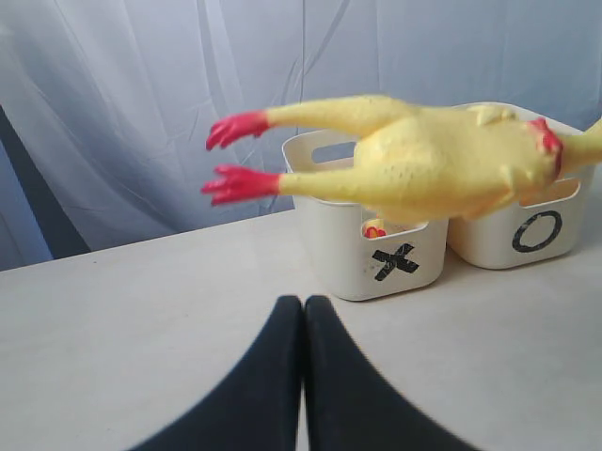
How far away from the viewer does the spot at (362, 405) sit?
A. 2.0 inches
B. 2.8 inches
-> B
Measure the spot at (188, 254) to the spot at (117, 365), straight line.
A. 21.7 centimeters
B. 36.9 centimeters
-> A
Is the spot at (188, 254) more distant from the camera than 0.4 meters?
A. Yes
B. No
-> A
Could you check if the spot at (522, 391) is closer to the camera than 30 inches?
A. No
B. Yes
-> B
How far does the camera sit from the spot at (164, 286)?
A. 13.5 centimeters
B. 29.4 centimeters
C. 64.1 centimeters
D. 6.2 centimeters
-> C
